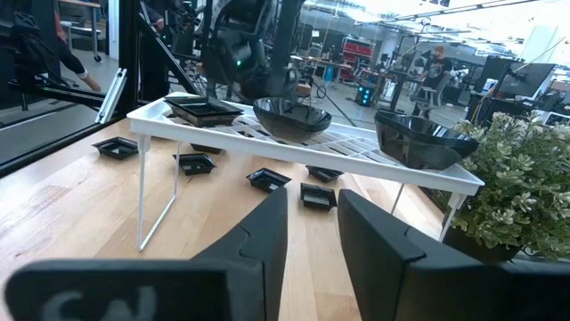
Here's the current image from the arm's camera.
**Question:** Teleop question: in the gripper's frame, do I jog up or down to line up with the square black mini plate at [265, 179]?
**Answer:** down

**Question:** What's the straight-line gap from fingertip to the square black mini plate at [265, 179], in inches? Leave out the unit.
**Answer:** 15.2

